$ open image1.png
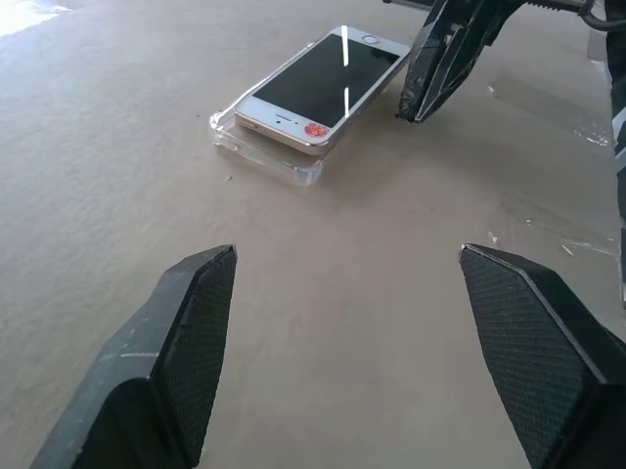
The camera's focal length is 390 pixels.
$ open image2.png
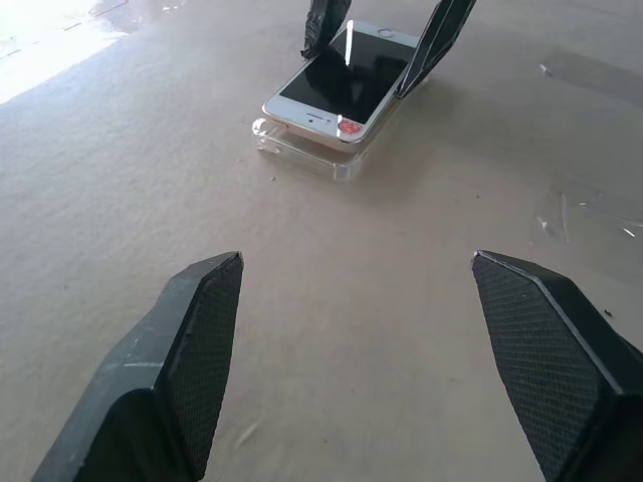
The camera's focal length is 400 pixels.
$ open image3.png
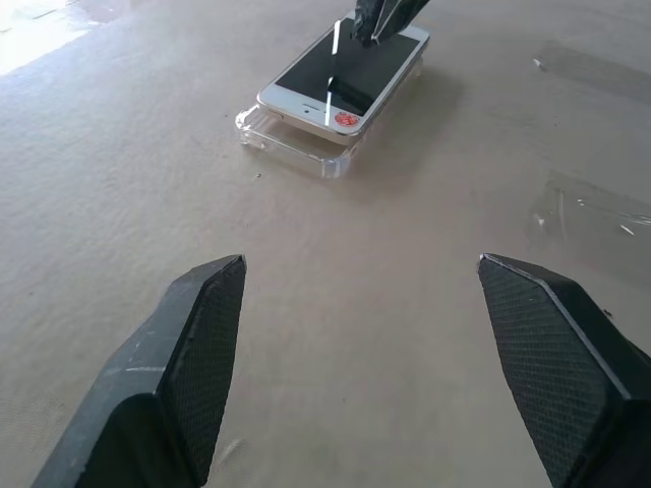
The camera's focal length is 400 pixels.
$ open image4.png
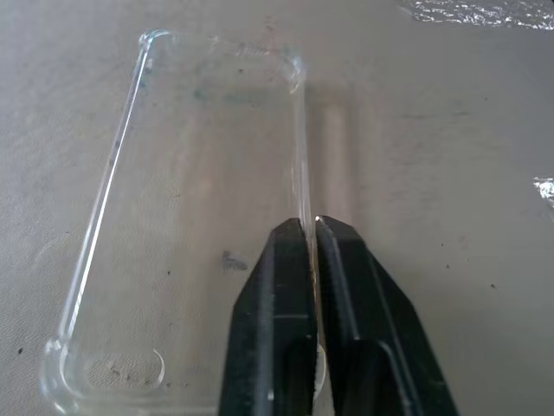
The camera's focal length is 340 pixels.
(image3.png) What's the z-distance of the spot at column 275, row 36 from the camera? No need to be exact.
Somewhere near 262 millimetres.

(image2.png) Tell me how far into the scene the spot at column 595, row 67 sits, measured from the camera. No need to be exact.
Around 278 millimetres.

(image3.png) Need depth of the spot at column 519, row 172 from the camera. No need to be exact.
Depth: 200 millimetres.

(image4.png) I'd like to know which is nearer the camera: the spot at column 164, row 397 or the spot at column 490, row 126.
the spot at column 164, row 397

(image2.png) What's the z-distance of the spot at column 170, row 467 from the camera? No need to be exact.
It's about 64 millimetres away.

